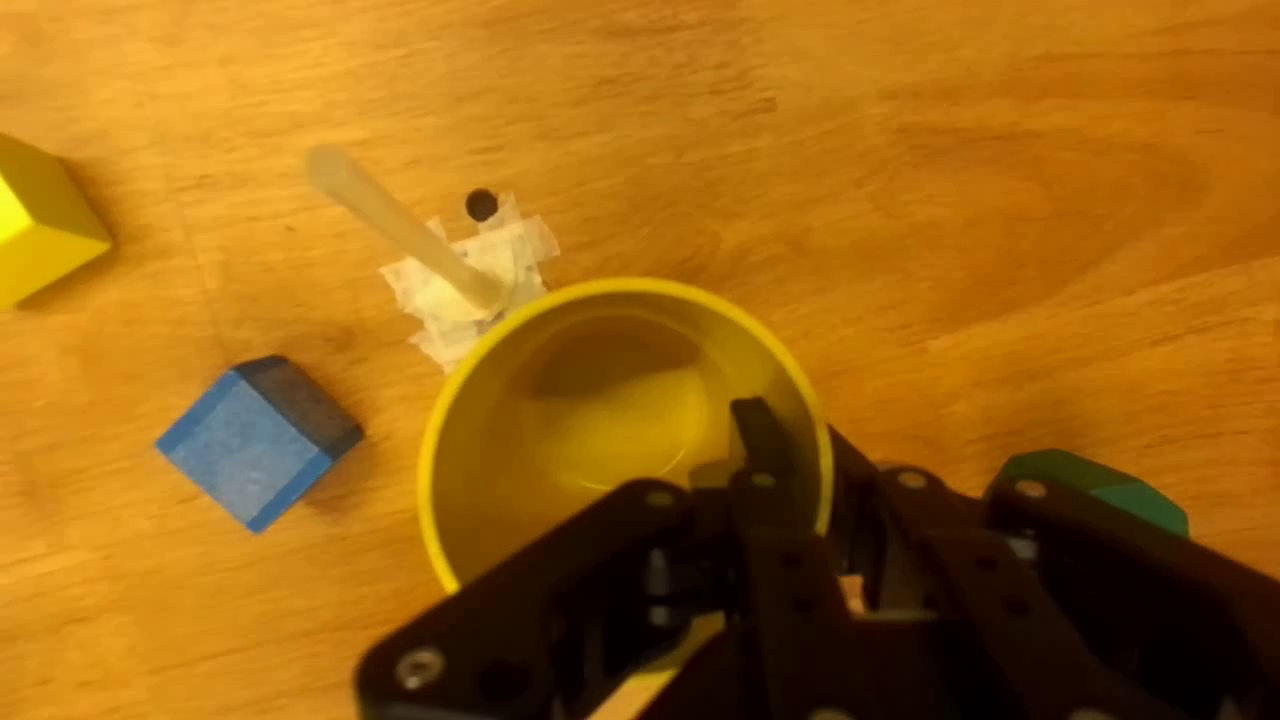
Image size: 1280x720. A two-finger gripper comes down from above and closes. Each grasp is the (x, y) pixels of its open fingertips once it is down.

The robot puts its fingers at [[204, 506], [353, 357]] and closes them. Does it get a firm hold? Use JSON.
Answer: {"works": true}

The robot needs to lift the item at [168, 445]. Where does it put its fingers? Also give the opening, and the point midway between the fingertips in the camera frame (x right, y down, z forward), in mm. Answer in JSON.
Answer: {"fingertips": [[209, 544], [351, 318]], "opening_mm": 76, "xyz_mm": [-101, 19, 205]}

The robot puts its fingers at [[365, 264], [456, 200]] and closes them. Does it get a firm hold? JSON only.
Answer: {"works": true}

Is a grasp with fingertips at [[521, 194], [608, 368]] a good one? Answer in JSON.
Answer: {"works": false, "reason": "misses"}

